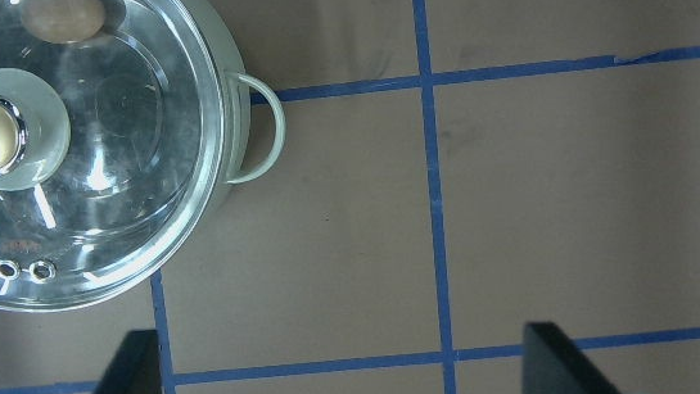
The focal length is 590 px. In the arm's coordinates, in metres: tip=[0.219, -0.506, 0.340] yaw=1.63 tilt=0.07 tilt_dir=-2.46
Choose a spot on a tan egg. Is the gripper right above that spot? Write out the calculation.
Tan egg: at (62, 13)
Spot straight below the gripper: (324, 174)
Error right in the image ≈ -0.184 m
Error up in the image ≈ 0.127 m
Image right, in the arm's axes = (cos(yaw), sin(yaw)) = (cos(1.63), sin(1.63)) = (-0.059, 0.998)
Image up, in the arm's axes = (-sin(yaw), cos(yaw)) = (-0.998, -0.059)
Move = error right * image right + error up * image up = -0.184 * (-0.059, 0.998) + 0.127 * (-0.998, -0.059) = (-0.116, -0.191) m
Target = tip + move = (0.219, -0.506) + (-0.116, -0.191) = (0.103, -0.697) m
Distance to move = sqrt((-0.116)^2 + (-0.191)^2) = 0.223 m
Lined up (within 0.02 m)? 0.223 >= 0.02, so no
